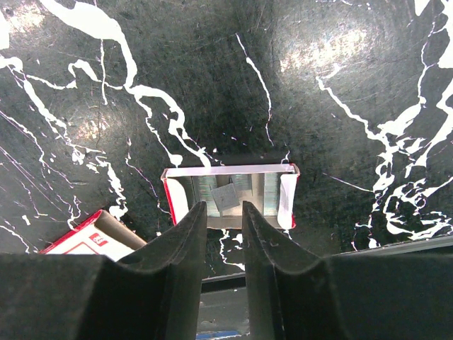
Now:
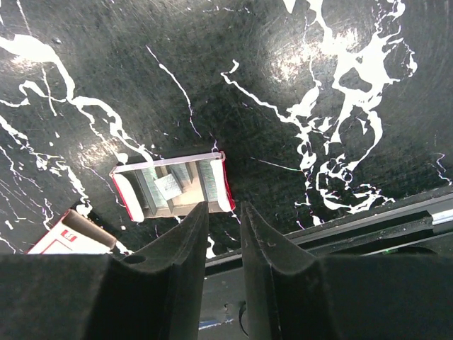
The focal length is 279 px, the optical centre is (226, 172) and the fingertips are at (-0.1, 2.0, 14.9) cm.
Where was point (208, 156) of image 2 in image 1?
[278, 169]
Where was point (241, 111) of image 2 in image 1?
[327, 122]
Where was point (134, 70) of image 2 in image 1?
[214, 61]
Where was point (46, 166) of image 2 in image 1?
[83, 160]
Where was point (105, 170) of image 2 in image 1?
[152, 171]
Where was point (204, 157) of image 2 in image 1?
[274, 169]
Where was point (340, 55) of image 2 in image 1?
out of view
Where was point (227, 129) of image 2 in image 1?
[305, 140]
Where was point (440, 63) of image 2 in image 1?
out of view
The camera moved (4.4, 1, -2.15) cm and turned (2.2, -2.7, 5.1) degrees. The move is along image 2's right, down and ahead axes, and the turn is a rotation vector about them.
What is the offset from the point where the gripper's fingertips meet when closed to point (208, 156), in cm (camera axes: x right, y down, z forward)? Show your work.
Match in image 1: (278, 169)
Lens distortion: small
Without the rotation = (278, 169) rotated by (-2.2, 2.7, -5.1) degrees = (292, 174)
Shift in x = 292 - 208 = 84 px
Pixels from centre = 292 - 226 = 66 px
Depth = (focal length * move right - pixels from centre * move ahead) / shift = (279 * 4.4 - 66 * (-2.15)) / 84 = (1227.6 - (-141.9)) / 84 = 1369.5 / 84 = 16.3 cm
Right of the camera = (x - centre x) * depth / focal length = (208 - 226) * 16.3 / 279 = -1.1 cm
Down from the camera = (y - centre y) * depth / focal length = (156 - 172) * 16.3 / 279 = -0.9 cm
From the fingertips = (right, down, depth) - fingertips = (-1.1, -0.9, 16.3) - (-0.1, 2.0, 14.9) = (-1.0, -2.9, 1.4) cm
Between the fingers? no
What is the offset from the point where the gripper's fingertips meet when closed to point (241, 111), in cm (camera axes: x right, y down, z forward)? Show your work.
Match in image 1: (327, 122)
Lens distortion: small
Without the rotation = (327, 122) rotated by (-2.2, 2.7, -5.1) degrees = (337, 123)
Shift in x = 337 - 241 = 96 px
Pixels from centre = 337 - 226 = 111 px
Depth = (focal length * move right - pixels from centre * move ahead) / shift = (279 * 4.4 - 111 * (-2.15)) / 96 = (1227.6 - (-238.65)) / 96 = 1466.25 / 96 = 15.3 cm
Right of the camera = (x - centre x) * depth / focal length = (241 - 226) * 15.3 / 279 = 0.8 cm
Down from the camera = (y - centre y) * depth / focal length = (111 - 172) * 15.3 / 279 = -3.3 cm
From the fingertips = (right, down, depth) - fingertips = (0.8, -3.3, 15.3) - (-0.1, 2.0, 14.9) = (0.9, -5.3, 0.4) cm
Between the fingers? no
